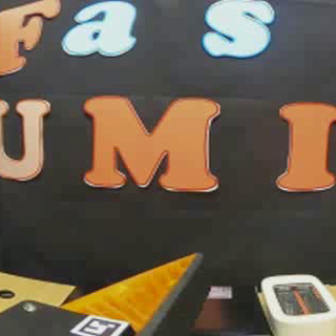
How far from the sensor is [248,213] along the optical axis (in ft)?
3.167

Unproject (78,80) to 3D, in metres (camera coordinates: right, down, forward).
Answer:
(-0.300, -0.297, 1.030)

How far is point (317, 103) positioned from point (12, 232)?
114.7 cm

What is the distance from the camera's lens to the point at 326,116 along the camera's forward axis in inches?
35.38

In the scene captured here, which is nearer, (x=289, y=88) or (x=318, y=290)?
(x=318, y=290)

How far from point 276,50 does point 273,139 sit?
0.990ft

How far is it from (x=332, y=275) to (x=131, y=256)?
0.625 meters

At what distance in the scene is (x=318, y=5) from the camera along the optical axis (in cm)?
87.6

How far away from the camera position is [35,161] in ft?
3.553

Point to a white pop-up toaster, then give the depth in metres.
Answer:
(300, 313), 0.595 metres

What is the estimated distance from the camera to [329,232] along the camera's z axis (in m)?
0.927

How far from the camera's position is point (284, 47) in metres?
0.908

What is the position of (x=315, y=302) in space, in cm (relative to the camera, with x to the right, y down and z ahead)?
(28.4, 33.8, 62.9)

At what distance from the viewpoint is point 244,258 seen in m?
0.980

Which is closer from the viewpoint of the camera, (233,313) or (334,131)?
(233,313)

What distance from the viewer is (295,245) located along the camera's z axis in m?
0.949

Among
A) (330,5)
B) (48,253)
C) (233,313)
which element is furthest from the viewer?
(48,253)

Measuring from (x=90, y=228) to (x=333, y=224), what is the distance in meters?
0.750
